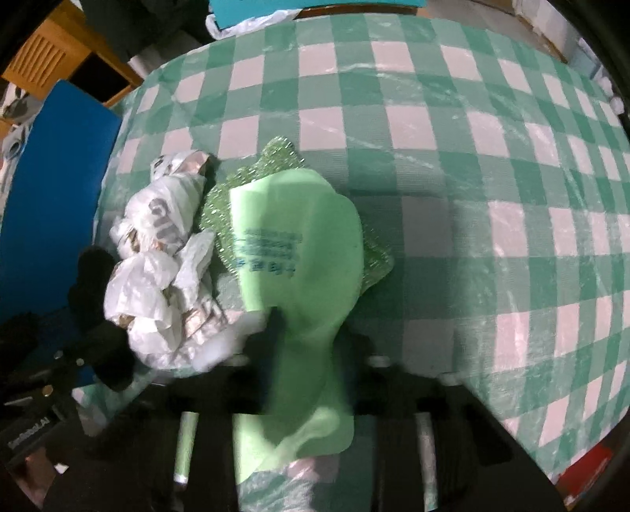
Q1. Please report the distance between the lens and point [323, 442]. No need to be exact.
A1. 10cm

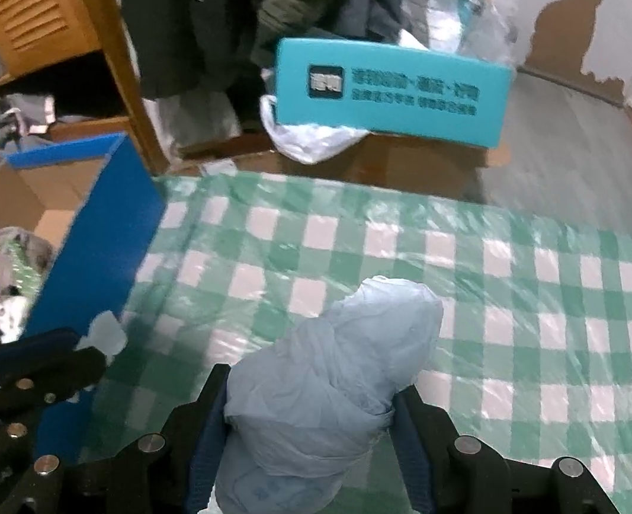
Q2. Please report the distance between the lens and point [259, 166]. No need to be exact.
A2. 77cm

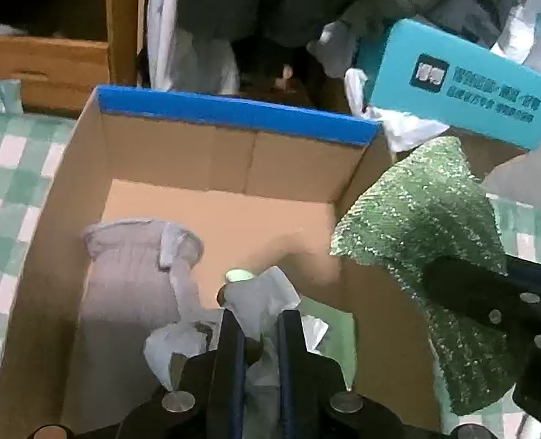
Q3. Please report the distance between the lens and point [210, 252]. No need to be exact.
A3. 35cm

